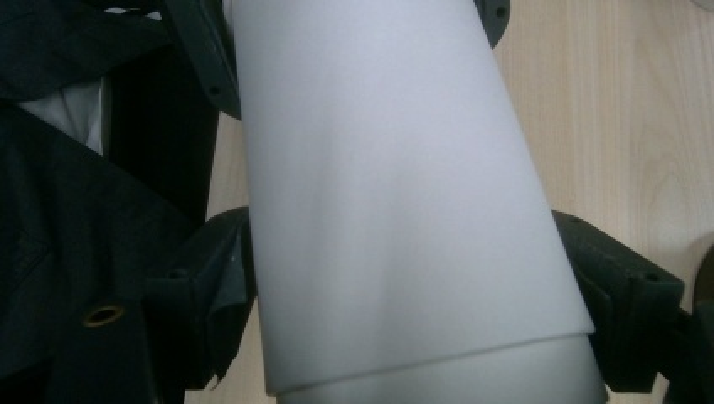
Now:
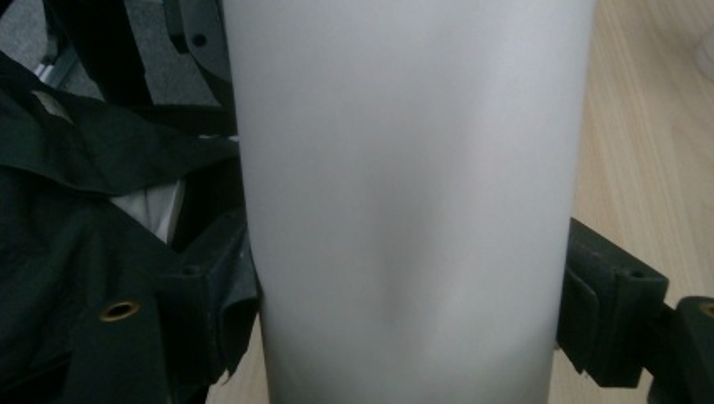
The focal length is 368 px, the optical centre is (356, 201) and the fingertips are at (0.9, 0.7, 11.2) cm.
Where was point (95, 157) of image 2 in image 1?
out of view
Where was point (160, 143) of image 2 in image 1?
[64, 24]
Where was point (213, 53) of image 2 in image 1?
out of view
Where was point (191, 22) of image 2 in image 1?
out of view
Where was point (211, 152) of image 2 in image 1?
[136, 39]
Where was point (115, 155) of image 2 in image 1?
[5, 41]
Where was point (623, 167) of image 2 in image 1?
[585, 86]
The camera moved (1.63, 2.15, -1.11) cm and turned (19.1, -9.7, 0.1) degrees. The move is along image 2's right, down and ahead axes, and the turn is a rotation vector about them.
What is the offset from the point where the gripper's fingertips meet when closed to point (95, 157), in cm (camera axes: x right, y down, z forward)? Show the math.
In image 1: out of view, so can't triangulate
Estimated depth ≈ 26.3 cm
Right of the camera ≈ -18.9 cm
Down from the camera ≈ -3.2 cm
Offset = (right, down, depth) - fingertips = (-18.9, -3.2, 26.3) - (0.9, 0.7, 11.2) = (-19.8, -3.9, 15.1) cm
If I closed now, would that point be between the fingertips? no
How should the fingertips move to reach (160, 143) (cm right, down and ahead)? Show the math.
In image 1: (64, 24)
Lens distortion: small
Corrected for the turn = (64, 24) rotated by (-19.1, 9.7, -0.1) degrees = (174, 169)
Disparity in y = 169 - 143 = 26 px
Pixels from centre = 169 - 201 = -32 px
Depth = (focal length * move down - pixels from centre * move ahead) / disparity = (368 * 2.15 - (-32) * (-1.11)) / 26 = (791.2 - 35.52) / 26 = 755.68 / 26 = 29.1 cm
Right of the camera = (x - centre x) * depth / focal length = (160 - 356) * 29.1 / 368 = -15.5 cm
Down from the camera = (y - centre y) * depth / focal length = (143 - 201) * 29.1 / 368 = -4.6 cm
Offset = (right, down, depth) - fingertips = (-15.5, -4.6, 29.1) - (0.9, 0.7, 11.2) = (-16.4, -5.3, 17.9) cm
If I closed now, would that point be between the fingertips? no
